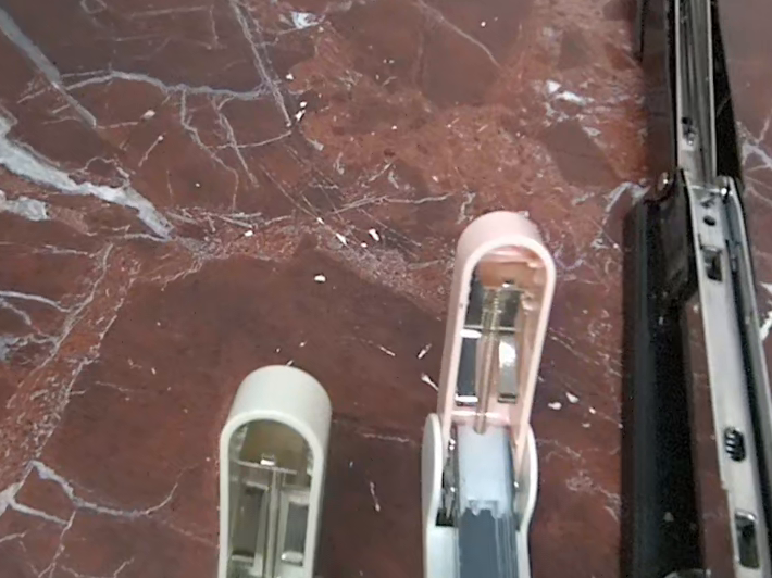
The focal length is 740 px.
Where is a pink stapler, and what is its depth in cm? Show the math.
Location: (484, 484)
Edge pixels: (422, 453), (537, 459)
Size in the image = sqrt((537 - 422)^2 + (459 - 453)^2) = 115 px
Physical size: about 3.1 cm
Depth = focal length * physical size / size in the image = 740 * 3.1 / 115 = 19.9 cm
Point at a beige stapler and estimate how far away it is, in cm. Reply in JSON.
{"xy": [269, 516], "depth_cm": 16.7}
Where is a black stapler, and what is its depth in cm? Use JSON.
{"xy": [698, 415], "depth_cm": 20.0}
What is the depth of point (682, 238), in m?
0.23
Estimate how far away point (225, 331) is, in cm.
24.1
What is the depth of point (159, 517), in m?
0.21
